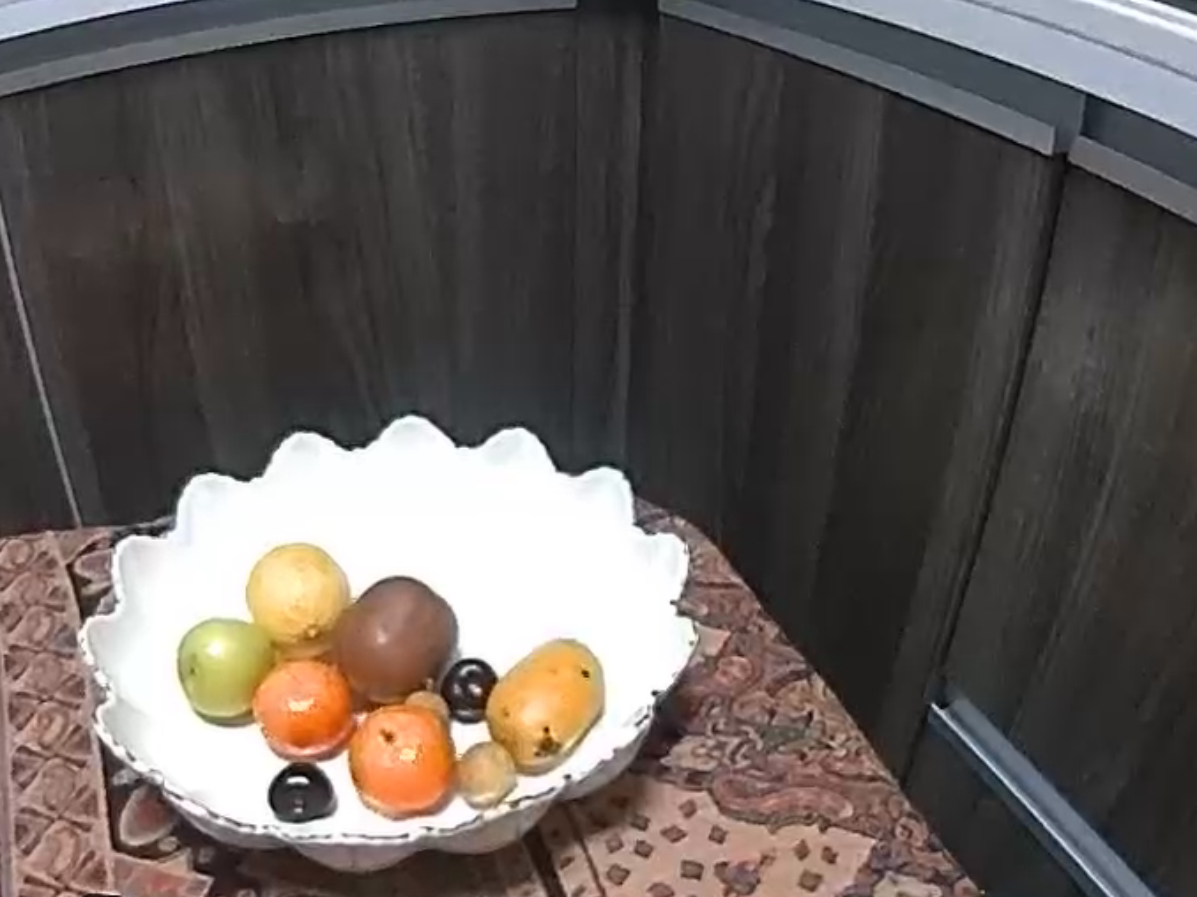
If the robot shifts sideways to the camera's right, does it go away from or toward the brown round fruit at pixel (400, 630)?
Away from

Looking at this photo directly, which side of the picture is the brown round fruit at pixel (400, 630) on, right or left?
Left

